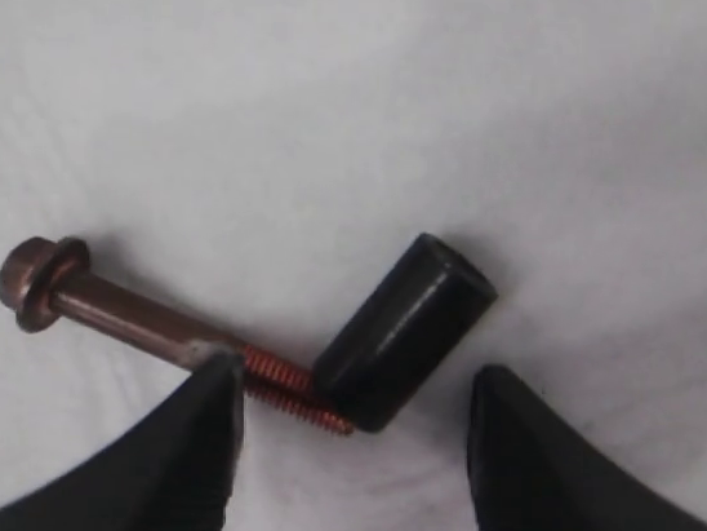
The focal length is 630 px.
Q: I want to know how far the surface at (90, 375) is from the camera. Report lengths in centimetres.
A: 13.7 centimetres
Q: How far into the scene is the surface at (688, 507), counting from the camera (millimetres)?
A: 120 millimetres
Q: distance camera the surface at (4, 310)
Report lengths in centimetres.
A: 13.8 centimetres
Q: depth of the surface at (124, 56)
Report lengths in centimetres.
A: 12.8 centimetres
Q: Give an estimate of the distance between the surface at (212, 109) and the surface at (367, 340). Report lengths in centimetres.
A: 5.6 centimetres
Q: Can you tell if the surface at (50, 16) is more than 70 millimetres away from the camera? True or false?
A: true
